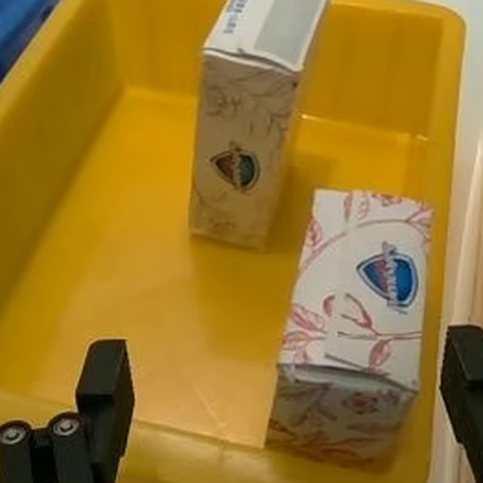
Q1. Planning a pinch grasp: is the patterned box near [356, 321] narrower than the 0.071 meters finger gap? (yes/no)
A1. yes

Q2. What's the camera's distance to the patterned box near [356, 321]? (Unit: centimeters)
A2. Around 16.9 centimeters.

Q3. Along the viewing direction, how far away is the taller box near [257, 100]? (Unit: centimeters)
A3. 24.6 centimeters.

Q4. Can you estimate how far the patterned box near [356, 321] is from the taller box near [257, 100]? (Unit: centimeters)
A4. It comes to 10.7 centimeters.

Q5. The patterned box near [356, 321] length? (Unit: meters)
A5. Best guess, 0.070 meters.

